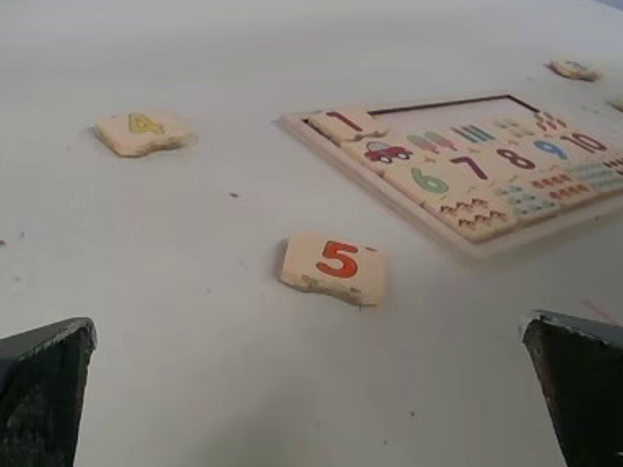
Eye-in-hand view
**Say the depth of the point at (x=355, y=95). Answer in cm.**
38.3 cm

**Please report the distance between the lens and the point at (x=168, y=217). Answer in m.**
0.231 m

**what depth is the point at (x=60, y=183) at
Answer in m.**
0.233 m

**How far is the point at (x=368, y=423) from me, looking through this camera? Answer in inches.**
6.8 in

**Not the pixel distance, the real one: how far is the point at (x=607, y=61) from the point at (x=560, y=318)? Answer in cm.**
57.4 cm

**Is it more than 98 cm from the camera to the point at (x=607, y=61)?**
Nope

